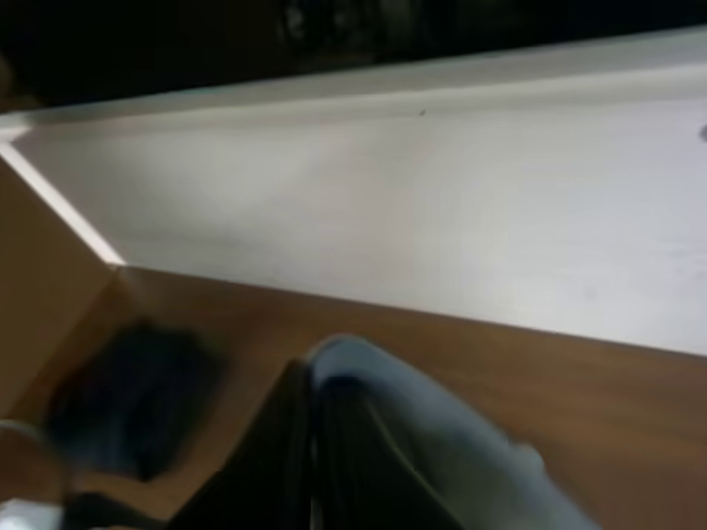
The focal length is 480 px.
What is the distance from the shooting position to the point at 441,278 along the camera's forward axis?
27.20 inches

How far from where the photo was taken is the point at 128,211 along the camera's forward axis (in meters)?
0.883

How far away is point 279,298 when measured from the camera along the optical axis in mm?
881

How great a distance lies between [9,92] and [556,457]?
1086mm

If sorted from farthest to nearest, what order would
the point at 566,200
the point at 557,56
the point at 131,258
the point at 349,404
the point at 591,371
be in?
the point at 131,258 → the point at 591,371 → the point at 566,200 → the point at 557,56 → the point at 349,404

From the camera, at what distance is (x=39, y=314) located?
93.6 cm

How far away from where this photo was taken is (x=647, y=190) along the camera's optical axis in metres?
0.464

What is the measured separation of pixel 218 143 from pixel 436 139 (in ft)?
0.983

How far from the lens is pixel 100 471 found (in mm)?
738

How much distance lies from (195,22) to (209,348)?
0.530 meters

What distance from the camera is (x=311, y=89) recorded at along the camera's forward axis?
21.42 inches

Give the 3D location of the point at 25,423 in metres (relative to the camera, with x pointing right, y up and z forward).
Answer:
(-0.621, -0.301, 0.853)

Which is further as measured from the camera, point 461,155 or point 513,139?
point 461,155

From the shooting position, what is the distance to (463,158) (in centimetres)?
51.1

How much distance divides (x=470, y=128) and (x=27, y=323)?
3.040 ft

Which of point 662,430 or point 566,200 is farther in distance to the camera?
point 662,430

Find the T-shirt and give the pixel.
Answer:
(452, 440)

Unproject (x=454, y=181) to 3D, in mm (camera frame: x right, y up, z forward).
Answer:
(111, 92, 540)
